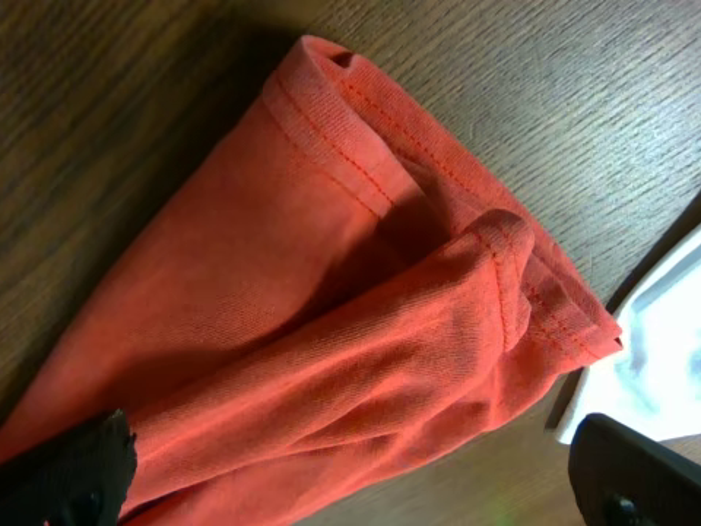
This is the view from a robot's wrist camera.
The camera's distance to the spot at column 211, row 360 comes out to 15.3 centimeters.
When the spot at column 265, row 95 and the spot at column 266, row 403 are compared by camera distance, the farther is the spot at column 266, row 403.
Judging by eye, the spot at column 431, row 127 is 13.7 centimeters from the camera.
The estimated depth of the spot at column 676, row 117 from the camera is 15.1 centimeters.
